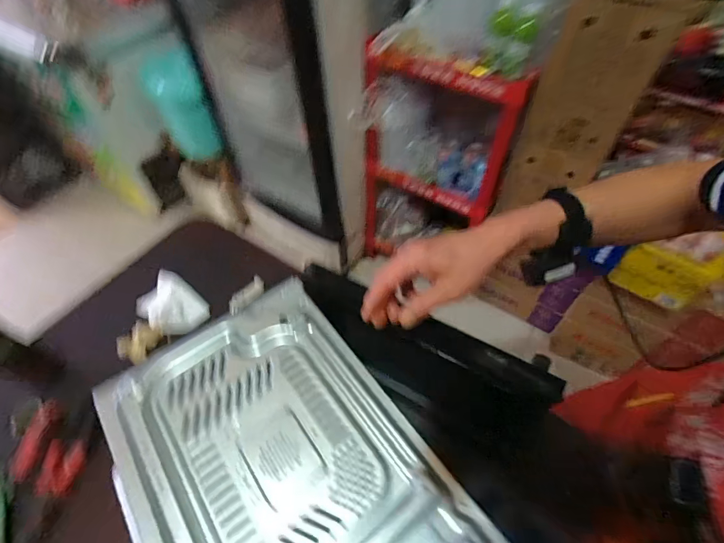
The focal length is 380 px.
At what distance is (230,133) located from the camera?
1.48 metres

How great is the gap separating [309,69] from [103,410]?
1.28m

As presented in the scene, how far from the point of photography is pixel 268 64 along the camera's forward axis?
4.287 ft

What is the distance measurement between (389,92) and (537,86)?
400 millimetres

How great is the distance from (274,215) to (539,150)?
1007 mm

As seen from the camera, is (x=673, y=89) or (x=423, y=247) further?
(x=673, y=89)

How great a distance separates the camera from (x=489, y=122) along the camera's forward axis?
3.754 ft

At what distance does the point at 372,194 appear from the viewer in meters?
1.47

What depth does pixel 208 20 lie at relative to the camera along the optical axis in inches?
47.96

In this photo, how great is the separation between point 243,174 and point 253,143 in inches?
6.56

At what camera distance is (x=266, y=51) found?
4.111 ft

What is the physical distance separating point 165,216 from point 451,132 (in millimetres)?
1401

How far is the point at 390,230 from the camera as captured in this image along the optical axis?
1.53 metres

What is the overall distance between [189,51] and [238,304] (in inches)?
42.06

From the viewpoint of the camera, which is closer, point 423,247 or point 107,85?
point 423,247

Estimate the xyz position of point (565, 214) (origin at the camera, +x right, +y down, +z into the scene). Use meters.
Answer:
(0.211, -0.059, 0.394)

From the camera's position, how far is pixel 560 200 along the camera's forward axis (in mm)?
409

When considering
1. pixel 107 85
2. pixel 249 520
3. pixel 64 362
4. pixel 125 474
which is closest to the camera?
pixel 249 520

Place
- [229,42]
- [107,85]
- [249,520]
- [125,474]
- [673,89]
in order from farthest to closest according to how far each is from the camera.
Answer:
[107,85] > [229,42] > [673,89] > [125,474] > [249,520]

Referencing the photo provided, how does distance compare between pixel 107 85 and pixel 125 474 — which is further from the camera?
pixel 107 85

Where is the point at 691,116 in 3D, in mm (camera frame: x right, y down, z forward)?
(906, -425, 1045)

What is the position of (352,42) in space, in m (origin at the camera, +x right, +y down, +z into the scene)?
(-0.032, -0.791, 1.314)

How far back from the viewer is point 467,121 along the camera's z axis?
3.731 feet
